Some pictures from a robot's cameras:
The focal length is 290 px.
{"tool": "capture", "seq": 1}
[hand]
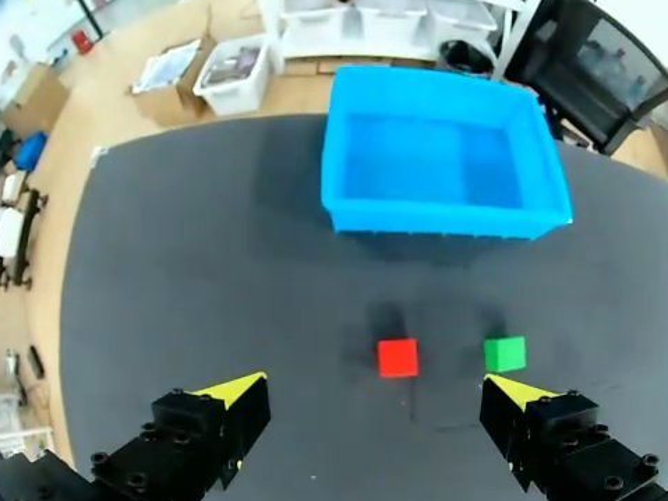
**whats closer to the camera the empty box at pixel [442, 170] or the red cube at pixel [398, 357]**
red cube

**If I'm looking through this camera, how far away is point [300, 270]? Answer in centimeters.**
27.7

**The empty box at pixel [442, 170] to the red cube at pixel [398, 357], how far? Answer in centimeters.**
20.3

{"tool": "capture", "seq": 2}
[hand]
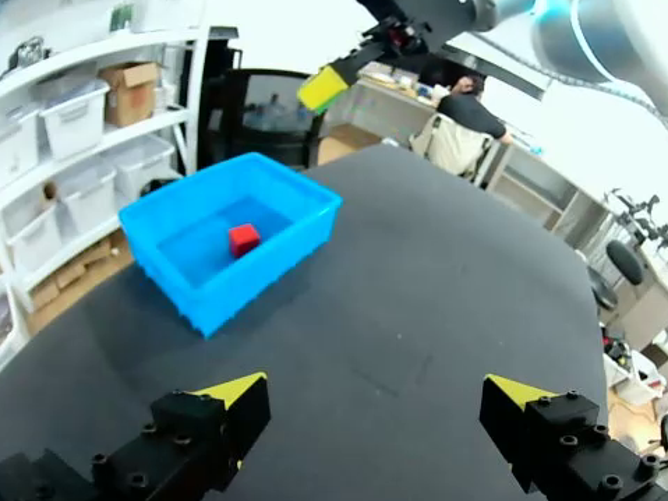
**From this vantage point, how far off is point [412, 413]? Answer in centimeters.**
24.4

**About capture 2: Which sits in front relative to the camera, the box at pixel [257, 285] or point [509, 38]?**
box at pixel [257, 285]

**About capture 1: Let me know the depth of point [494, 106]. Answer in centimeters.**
27.8

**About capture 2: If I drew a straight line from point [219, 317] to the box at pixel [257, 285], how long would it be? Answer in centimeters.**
5.5

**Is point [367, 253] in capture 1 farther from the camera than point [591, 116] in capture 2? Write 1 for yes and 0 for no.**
0

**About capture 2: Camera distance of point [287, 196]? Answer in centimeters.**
40.8

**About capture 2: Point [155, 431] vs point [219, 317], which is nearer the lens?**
point [155, 431]

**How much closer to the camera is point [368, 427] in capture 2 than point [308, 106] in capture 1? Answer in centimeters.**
100.8

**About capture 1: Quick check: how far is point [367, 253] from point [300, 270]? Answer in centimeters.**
6.5

